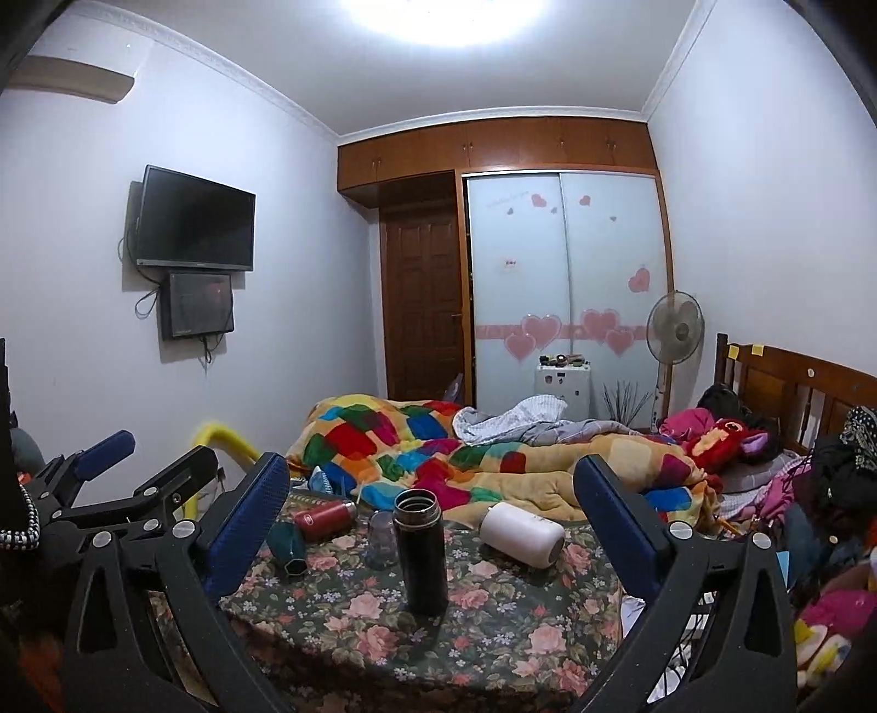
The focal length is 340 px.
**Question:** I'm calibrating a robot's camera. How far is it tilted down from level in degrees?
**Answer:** around 11°

